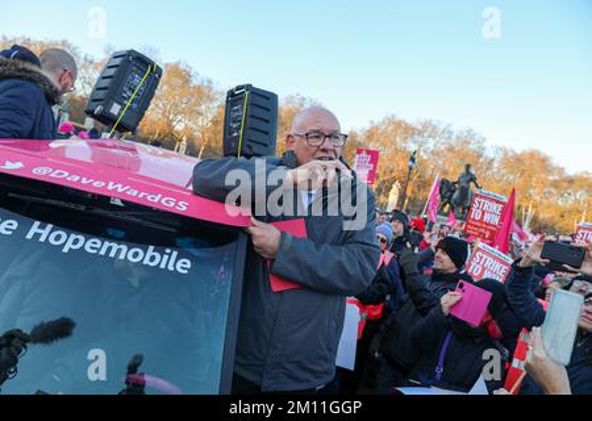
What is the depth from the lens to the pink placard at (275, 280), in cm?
164.0
